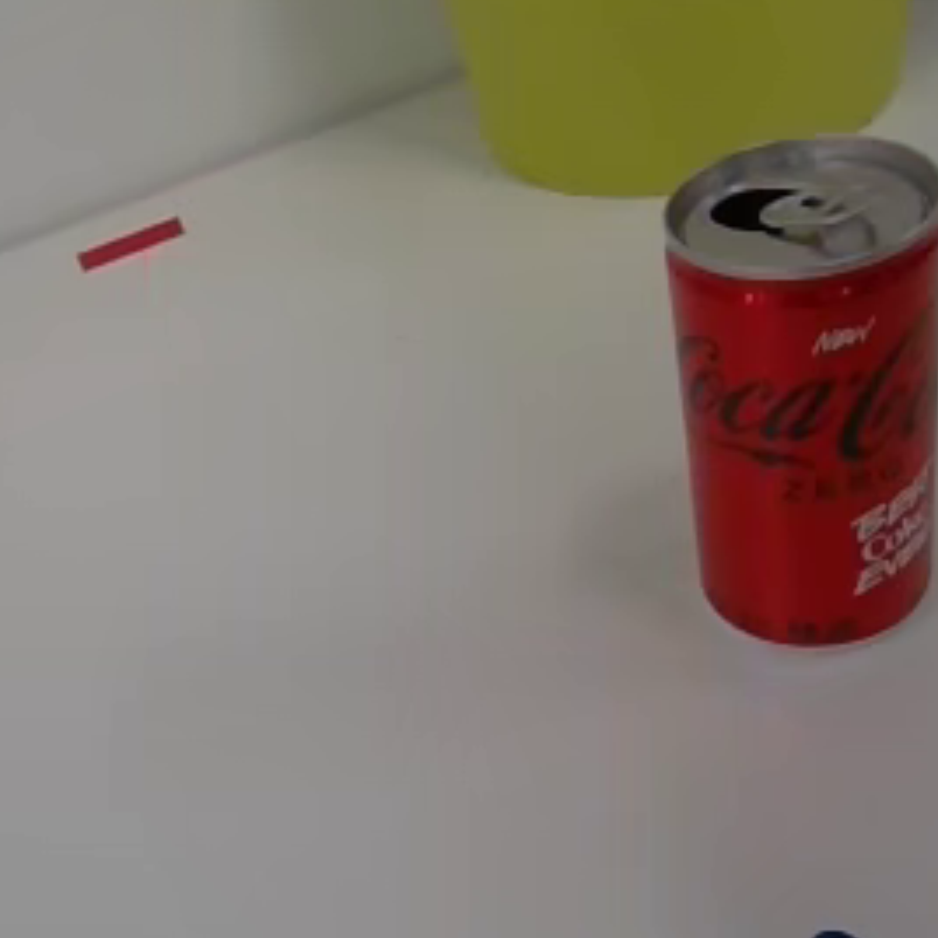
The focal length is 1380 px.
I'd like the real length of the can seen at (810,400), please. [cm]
10.9 cm.

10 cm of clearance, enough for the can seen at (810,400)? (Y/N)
Y.

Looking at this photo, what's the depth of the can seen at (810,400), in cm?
26.6 cm.

